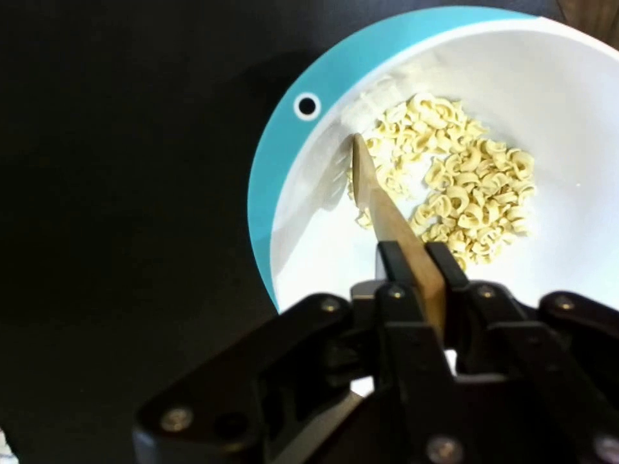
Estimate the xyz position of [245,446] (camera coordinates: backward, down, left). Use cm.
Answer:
(-8.7, 3.9, 1.2)

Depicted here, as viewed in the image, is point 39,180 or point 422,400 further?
point 39,180

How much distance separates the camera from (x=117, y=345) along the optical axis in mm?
501

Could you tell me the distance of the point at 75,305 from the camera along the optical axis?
1.571 ft

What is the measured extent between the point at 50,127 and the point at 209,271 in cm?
18.6

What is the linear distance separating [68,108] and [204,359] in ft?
0.917

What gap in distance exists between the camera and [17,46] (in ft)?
1.256

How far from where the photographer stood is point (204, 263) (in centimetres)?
47.0

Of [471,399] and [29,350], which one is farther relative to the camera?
[29,350]

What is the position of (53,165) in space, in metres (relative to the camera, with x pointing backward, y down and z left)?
(-0.423, -0.057, 0.222)

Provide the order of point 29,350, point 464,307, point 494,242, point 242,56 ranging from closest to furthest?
point 464,307 < point 242,56 < point 494,242 < point 29,350

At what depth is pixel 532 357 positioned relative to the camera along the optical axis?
0.300ft

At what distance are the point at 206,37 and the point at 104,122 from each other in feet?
0.370

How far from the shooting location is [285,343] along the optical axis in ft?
0.347

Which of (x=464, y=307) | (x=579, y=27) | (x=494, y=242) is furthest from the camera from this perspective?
(x=579, y=27)

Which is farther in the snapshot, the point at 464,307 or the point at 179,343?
the point at 179,343

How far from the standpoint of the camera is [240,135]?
0.422 m

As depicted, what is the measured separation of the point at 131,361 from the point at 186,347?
0.196 feet

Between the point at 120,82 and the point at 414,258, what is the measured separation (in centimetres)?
33.5

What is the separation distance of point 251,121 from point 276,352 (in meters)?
0.341

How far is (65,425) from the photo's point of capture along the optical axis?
0.536 meters

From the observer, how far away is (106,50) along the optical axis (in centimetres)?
38.8

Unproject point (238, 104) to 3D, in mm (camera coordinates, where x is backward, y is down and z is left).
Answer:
(-412, -110, 61)
